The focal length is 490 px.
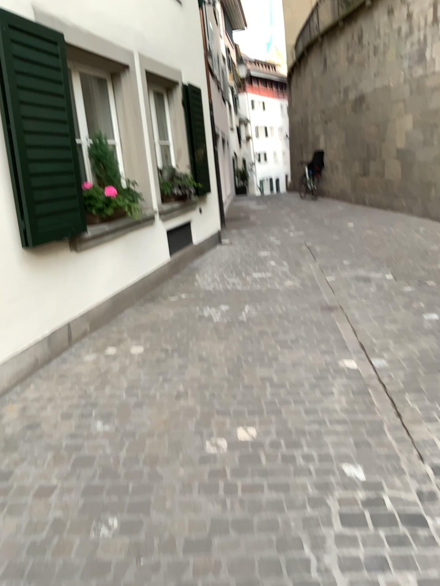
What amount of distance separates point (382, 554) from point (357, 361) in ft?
5.73

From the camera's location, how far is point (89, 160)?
4.65m

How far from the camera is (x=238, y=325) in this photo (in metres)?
4.30

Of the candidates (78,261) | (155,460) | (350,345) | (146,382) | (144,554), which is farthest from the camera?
(78,261)

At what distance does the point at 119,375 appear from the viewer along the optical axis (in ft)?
11.2

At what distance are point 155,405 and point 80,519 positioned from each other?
97cm

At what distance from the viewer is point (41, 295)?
11.9 feet

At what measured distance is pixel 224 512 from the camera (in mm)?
2057

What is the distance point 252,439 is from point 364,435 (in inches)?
23.0

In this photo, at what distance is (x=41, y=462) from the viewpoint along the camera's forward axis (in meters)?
2.46

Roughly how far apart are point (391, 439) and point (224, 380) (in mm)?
1155

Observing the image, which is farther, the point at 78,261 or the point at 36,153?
the point at 78,261

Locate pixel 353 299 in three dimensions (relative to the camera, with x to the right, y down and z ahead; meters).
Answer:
(1.28, 0.08, 4.78)

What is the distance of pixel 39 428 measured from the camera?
2775 mm

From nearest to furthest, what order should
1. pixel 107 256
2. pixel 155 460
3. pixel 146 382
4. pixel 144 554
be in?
pixel 144 554
pixel 155 460
pixel 146 382
pixel 107 256

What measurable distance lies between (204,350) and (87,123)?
2.52 meters

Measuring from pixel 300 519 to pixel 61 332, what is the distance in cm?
249

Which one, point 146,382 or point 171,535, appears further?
point 146,382

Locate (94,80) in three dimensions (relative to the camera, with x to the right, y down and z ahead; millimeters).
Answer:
(-1250, -2082, 4855)

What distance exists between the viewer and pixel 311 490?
2.17 meters

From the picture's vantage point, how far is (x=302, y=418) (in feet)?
9.04

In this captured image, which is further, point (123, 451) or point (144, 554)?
point (123, 451)

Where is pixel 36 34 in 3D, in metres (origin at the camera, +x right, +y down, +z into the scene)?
(-1.25, -1.75, 3.35)
